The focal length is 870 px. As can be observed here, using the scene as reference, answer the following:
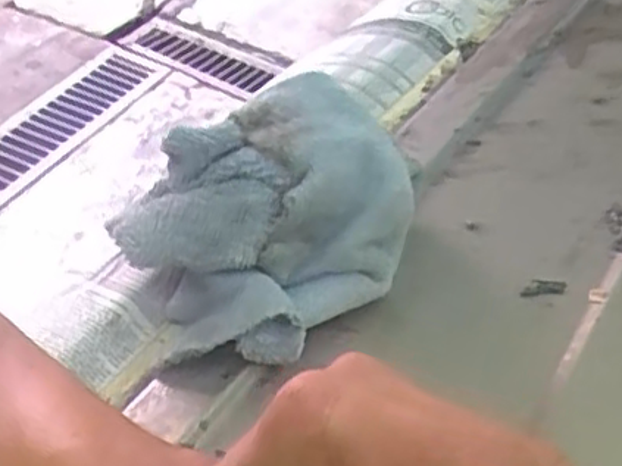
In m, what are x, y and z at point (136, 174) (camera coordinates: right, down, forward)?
(-0.576, -0.194, 2.823)

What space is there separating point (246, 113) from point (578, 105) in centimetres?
25.0

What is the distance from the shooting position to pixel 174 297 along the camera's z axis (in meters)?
0.418

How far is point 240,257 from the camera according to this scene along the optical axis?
1.254ft

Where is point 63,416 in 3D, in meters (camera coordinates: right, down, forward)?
(-0.082, 0.061, 0.285)

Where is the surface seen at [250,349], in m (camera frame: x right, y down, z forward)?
(-0.026, 0.051, 0.377)

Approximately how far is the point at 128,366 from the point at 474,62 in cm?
36.1

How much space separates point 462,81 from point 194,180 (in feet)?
0.777

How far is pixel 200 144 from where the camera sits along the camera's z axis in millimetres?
394

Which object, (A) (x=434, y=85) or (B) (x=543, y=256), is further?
(A) (x=434, y=85)

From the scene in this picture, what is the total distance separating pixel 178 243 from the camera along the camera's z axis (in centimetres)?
39.1

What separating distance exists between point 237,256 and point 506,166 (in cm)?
19.2

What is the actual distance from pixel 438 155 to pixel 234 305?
18.7 centimetres

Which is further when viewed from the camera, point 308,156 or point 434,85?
point 434,85

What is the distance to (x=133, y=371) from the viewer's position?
0.395 metres

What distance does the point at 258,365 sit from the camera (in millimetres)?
379

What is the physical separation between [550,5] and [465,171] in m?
0.222

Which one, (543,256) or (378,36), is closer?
(543,256)

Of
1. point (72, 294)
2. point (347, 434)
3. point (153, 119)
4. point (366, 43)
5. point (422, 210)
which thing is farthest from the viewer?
point (153, 119)

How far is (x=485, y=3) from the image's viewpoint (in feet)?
2.213

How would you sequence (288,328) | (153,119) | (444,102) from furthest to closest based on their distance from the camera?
(153,119)
(444,102)
(288,328)

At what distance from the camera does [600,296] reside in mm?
418

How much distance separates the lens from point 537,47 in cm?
62.1
